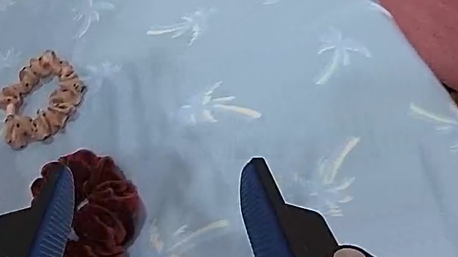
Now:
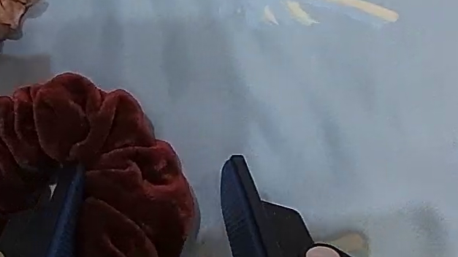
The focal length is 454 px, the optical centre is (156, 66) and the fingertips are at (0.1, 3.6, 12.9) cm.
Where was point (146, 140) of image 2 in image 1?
[117, 178]
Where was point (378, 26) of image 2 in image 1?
[249, 121]
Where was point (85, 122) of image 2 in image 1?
[89, 171]
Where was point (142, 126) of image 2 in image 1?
[115, 172]
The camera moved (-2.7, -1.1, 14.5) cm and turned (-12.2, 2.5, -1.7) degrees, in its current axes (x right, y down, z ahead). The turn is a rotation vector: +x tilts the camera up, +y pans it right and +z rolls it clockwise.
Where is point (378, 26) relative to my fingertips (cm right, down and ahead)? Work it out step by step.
In image 1: (249, 121)
Lens distortion: too large to triangulate
Estimated depth ~ 13.5 cm
Right of the camera ~ 7.2 cm
Down from the camera ~ -1.3 cm
From the fingertips = (right, down, depth) - fingertips = (7.2, -1.3, 13.5) - (0.1, 3.6, 12.9) = (7.1, -4.9, 0.6) cm
Is that point where the fingertips would close? no
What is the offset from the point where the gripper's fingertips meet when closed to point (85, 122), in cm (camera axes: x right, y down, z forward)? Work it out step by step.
In image 1: (89, 171)
Lens distortion: too large to triangulate
Estimated depth ~ 12.6 cm
Right of the camera = (x - centre x) * depth / focal length = (85 - 156) * 12.6 / 454 = -2.0 cm
Down from the camera = (y - centre y) * depth / focal length = (122 - 66) * 12.6 / 454 = 1.6 cm
From the fingertips = (right, down, depth) - fingertips = (-2.0, 1.6, 12.6) - (0.1, 3.6, 12.9) = (-2.1, -2.0, -0.3) cm
Is that point where the fingertips would close? no
